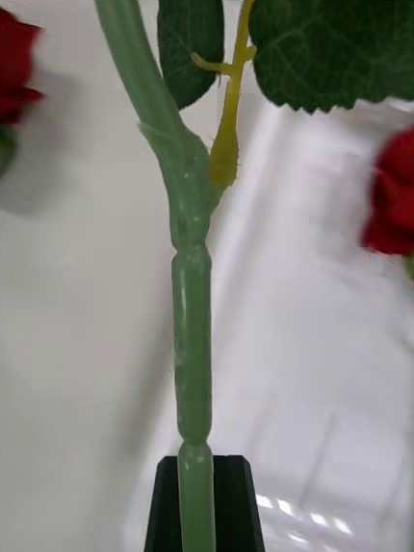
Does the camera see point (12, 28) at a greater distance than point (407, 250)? nope
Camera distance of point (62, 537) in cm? around 27.9 cm
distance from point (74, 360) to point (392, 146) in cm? around 26.7 cm
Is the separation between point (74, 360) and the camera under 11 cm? nope
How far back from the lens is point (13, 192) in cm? around 27.0 cm
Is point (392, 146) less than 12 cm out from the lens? nope
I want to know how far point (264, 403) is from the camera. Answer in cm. around 27.0 cm
